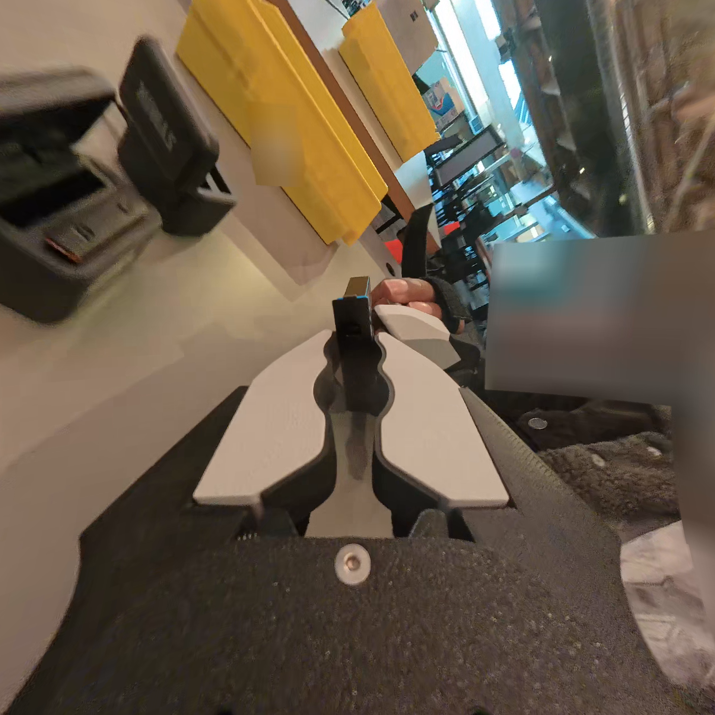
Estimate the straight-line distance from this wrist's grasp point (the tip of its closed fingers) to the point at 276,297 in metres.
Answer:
0.200

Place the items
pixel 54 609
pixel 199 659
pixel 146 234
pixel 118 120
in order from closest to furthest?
pixel 199 659, pixel 54 609, pixel 146 234, pixel 118 120

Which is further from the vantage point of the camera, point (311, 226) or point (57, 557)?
point (311, 226)

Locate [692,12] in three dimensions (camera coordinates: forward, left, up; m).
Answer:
(2.779, -3.099, 3.193)

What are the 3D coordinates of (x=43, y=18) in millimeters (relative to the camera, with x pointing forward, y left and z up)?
(225, 236, 254)

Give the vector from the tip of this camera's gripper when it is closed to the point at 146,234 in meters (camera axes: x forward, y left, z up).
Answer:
(0.025, 0.117, 0.060)

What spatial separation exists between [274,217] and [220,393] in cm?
24.9

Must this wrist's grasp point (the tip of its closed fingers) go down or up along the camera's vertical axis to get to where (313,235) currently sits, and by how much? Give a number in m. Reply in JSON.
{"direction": "up", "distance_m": 0.169}

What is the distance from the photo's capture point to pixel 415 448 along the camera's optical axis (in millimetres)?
74

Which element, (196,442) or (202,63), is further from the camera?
(202,63)

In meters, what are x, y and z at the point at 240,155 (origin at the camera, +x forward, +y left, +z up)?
(0.368, 0.143, 0.248)

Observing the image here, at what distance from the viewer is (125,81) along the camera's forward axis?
0.608 ft

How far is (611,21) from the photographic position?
10.232 ft

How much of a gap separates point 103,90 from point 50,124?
0.029 metres

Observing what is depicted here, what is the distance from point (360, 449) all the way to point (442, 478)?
271mm

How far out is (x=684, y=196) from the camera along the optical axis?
12.315 feet

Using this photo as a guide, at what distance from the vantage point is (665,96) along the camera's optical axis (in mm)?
3399

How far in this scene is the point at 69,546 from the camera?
134mm

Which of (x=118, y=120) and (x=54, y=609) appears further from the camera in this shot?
(x=118, y=120)

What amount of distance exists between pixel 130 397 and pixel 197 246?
0.146 m

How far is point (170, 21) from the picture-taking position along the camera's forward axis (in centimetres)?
35.9

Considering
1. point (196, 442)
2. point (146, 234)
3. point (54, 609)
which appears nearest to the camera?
point (196, 442)

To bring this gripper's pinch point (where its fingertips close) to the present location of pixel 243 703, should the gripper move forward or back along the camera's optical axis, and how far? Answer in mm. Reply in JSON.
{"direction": "back", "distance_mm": 107}

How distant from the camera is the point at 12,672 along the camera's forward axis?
0.365ft

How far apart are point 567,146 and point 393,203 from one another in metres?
5.733

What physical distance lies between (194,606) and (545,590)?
0.175ft

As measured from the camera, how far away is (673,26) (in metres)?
2.970
